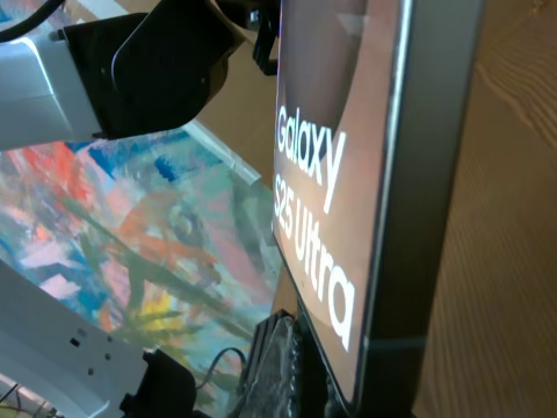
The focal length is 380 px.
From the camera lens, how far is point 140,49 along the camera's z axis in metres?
0.17

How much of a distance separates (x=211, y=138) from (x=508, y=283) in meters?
0.67

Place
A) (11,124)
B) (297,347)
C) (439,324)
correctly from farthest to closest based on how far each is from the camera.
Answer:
(439,324), (11,124), (297,347)

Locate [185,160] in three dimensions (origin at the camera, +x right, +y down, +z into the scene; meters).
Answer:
(-0.218, -0.114, 0.906)

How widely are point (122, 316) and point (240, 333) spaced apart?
0.41 metres

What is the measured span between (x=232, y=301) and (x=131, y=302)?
350 millimetres

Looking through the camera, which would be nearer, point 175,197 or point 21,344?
point 21,344

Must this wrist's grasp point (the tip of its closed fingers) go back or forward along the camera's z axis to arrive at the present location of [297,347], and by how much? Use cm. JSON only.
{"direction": "back", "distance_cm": 1.8}

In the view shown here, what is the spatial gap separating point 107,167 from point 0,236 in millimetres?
504

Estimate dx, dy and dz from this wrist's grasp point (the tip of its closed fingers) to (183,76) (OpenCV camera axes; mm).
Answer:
(-49, -96, 82)

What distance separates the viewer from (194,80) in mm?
178

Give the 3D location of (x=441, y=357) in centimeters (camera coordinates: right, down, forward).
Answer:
(13.8, 12.5, 30.9)

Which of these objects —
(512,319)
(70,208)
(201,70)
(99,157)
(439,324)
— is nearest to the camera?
(201,70)

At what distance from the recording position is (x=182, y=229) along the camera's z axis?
1.02 meters

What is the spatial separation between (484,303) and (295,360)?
0.981ft

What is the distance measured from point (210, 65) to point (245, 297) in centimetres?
100.1

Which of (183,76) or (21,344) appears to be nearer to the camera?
(183,76)

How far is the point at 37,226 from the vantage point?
1.13 meters

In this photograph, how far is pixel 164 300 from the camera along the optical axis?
1204 mm

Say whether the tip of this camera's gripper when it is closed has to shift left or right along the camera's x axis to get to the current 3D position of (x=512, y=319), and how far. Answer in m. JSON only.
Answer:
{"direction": "right", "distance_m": 0.176}

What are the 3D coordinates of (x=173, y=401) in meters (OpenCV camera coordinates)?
(-0.096, 0.176, 0.352)

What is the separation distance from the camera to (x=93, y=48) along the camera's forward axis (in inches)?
7.04

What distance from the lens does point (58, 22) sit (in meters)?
0.77

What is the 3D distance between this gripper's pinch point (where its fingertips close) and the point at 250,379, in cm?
43.6

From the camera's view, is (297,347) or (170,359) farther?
(170,359)

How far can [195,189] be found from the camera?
0.95 metres

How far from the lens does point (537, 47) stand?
506 millimetres
